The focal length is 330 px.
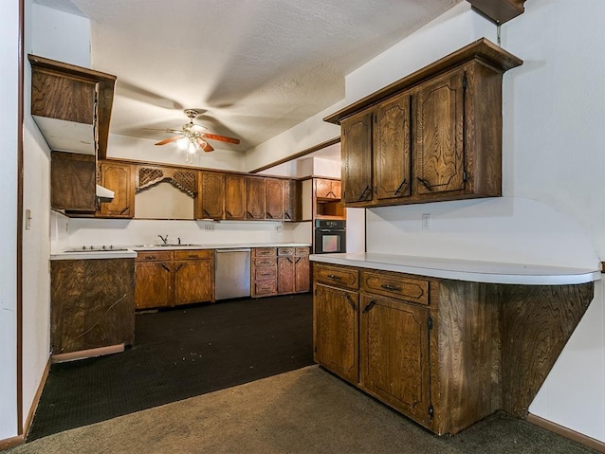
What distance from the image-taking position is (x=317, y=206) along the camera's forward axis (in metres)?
6.19

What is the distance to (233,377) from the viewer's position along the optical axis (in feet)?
8.19

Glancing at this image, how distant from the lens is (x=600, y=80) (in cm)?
165

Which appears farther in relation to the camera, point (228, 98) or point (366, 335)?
point (228, 98)

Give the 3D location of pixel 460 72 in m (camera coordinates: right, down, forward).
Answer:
(0.93, -0.91, 1.94)

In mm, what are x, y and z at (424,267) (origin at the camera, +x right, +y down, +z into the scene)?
(667, 223, 1796)

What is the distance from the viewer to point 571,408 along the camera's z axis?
1760mm

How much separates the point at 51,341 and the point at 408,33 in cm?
386

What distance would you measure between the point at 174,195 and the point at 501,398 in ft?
16.6

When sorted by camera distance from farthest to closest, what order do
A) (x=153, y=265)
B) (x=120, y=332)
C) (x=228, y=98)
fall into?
(x=153, y=265) → (x=228, y=98) → (x=120, y=332)

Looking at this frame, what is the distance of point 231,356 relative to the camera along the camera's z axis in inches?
114

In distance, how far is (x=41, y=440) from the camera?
1.76 m

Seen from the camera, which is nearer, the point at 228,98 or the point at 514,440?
the point at 514,440

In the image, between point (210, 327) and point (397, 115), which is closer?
point (397, 115)

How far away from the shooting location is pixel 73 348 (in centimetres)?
290

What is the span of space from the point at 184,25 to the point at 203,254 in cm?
332

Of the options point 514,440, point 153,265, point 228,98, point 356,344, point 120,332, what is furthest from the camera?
point 153,265

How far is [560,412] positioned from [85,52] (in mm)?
3788

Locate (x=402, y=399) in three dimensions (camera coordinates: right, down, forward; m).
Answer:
(0.59, 1.01, 1.92)

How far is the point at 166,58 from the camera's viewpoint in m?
2.83

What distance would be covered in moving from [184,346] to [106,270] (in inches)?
40.4

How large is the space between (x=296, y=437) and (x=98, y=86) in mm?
2562

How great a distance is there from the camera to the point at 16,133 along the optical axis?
172cm
